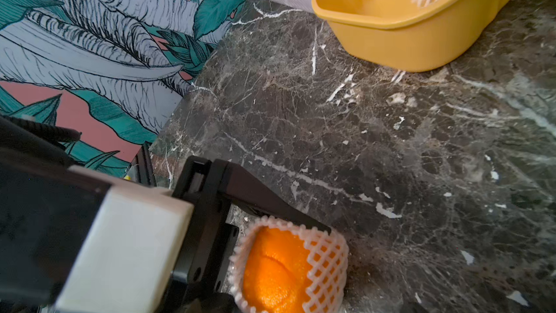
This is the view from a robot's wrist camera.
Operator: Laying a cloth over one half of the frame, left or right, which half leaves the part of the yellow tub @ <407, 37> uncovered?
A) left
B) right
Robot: A)
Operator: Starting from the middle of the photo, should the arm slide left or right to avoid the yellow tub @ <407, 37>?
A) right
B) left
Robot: B)
